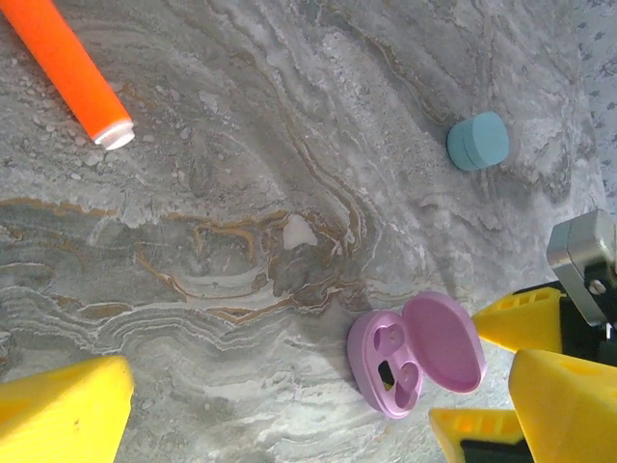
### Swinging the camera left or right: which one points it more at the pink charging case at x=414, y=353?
right

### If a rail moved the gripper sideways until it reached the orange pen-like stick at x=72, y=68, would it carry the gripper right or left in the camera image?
left

